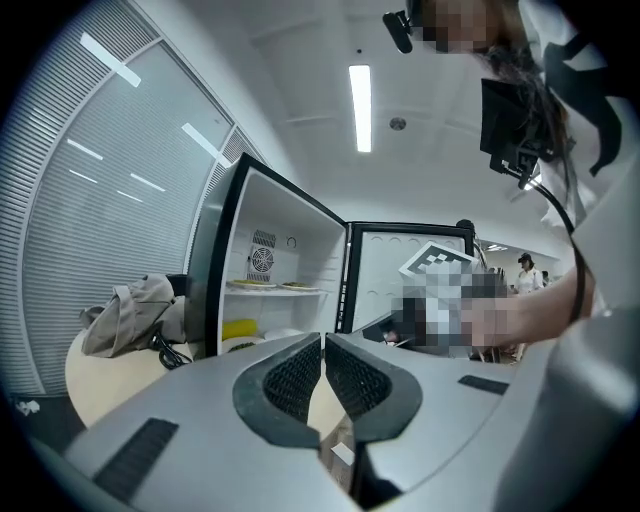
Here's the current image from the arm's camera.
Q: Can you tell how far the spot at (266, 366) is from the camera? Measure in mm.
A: Around 63 mm
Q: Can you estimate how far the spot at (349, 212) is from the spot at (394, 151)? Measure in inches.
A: Around 59.2 in
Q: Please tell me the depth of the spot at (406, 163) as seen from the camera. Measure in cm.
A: Around 261.0 cm
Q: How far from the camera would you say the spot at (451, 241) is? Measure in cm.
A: Around 39.0 cm
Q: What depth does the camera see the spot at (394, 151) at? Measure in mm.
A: Around 2374 mm
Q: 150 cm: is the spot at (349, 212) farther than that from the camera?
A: Yes
